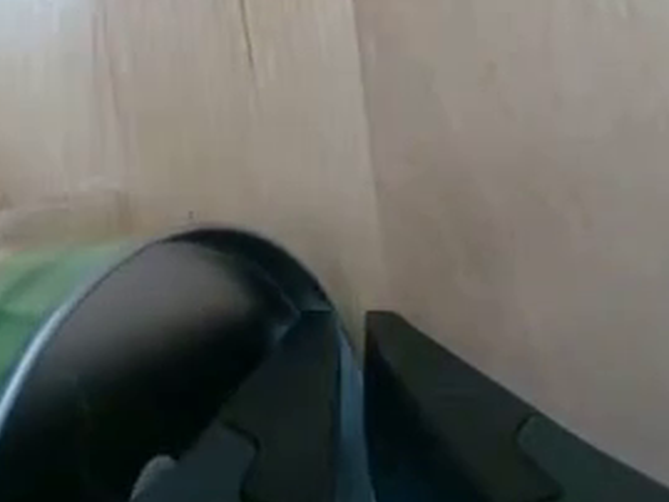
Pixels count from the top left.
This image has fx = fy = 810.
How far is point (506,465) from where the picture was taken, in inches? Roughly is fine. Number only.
3
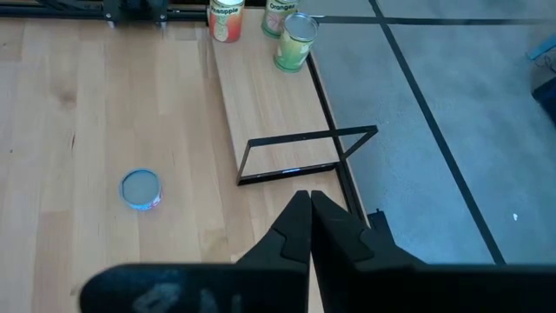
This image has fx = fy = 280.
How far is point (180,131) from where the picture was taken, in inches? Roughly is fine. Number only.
22
